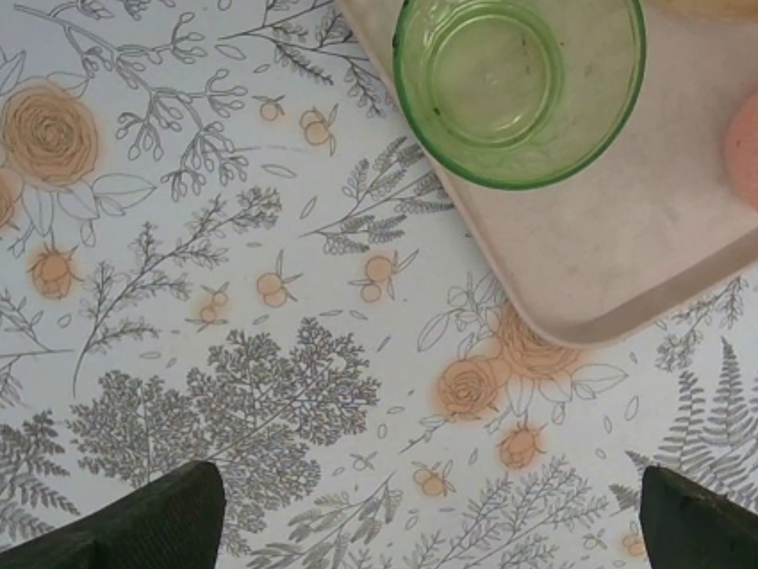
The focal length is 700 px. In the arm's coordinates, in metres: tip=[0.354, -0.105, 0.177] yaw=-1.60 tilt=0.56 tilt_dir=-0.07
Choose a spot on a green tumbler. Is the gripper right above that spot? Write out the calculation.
Green tumbler: pixel (519, 65)
Spot straight below the gripper: (422, 318)
Error right in the picture ≈ 0.039 m
Error up in the picture ≈ 0.101 m
Picture right, in the arm's axes = (cos(yaw), sin(yaw)) = (cos(-1.60), sin(-1.60)) = (-0.029, -1.000)
Picture up, in the arm's axes = (-sin(yaw), cos(yaw)) = (1.000, -0.029)
Move = error right * picture right + error up * picture up = 0.039 * (-0.029, -1.000) + 0.101 * (1.000, -0.029) = (0.100, -0.042) m
New position = tip + move = (0.354, -0.105) + (0.100, -0.042) = (0.454, -0.147) m
Length of the move = sqrt(0.100^2 + (-0.042)^2) = 0.108 m
Lined up (within 0.02 m)? 0.108 >= 0.02, so no
